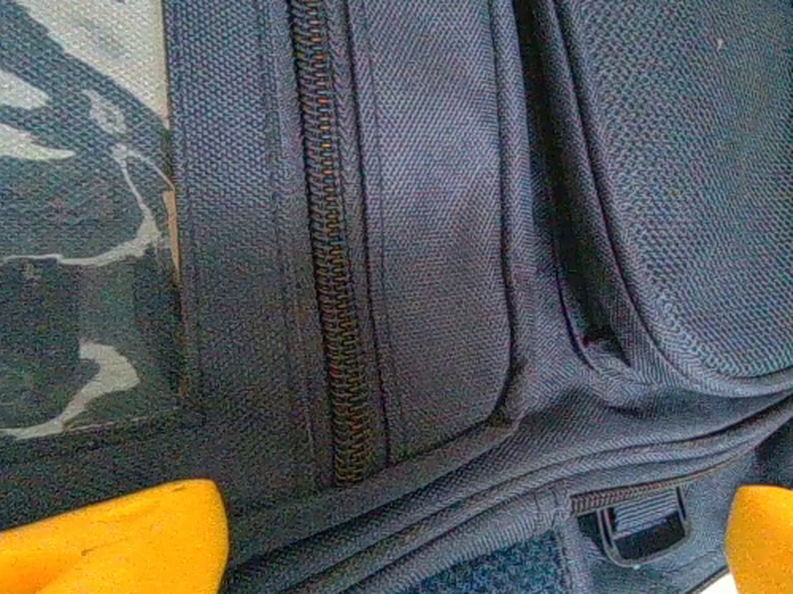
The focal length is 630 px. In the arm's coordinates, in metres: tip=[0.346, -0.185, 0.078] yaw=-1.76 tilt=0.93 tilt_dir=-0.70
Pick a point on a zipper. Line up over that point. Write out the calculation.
Zipper: pixel (347, 462)
Spot straight below the gripper: (395, 512)
Offset right in the image ≈ -0.009 m
Offset up in the image ≈ 0.009 m
Image right, in the arm's axes = (cos(yaw), sin(yaw)) = (cos(-1.76), sin(-1.76)) = (-0.188, -0.982)
Image up, in the arm's axes = (-sin(yaw), cos(yaw)) = (0.982, -0.188)
Move = offset right × image right + offset up × image up = -0.009 × (-0.188, -0.982) + 0.009 × (0.982, -0.188) = (0.011, 0.007) m
New position = tip + move = (0.346, -0.185) + (0.011, 0.007) = (0.357, -0.178) m
Length of the move = √(0.011² + 0.007²) = 0.013 m
Lined up already (within 0.02 m)? 0.013 < 0.02, so yes
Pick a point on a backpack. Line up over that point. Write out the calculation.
Backpack: pixel (485, 235)
Spot straight below the gripper: (395, 512)
Offset right in the image ≈ 0.014 m
Offset up in the image ≈ 0.055 m
Image right, in the arm's axes = (cos(yaw), sin(yaw)) = (cos(-1.76), sin(-1.76)) = (-0.188, -0.982)
Image up, in the arm's axes = (-sin(yaw), cos(yaw)) = (0.982, -0.188)
Move = offset right × image right + offset up × image up = 0.014 × (-0.188, -0.982) + 0.055 × (0.982, -0.188) = (0.051, -0.024) m
New position = tip + move = (0.346, -0.185) + (0.051, -0.024) = (0.397, -0.209) m
Length of the move = √(0.051² + (-0.024)²) = 0.056 m
Lined up already (within 0.02 m)? 0.056 ≥ 0.02, so no
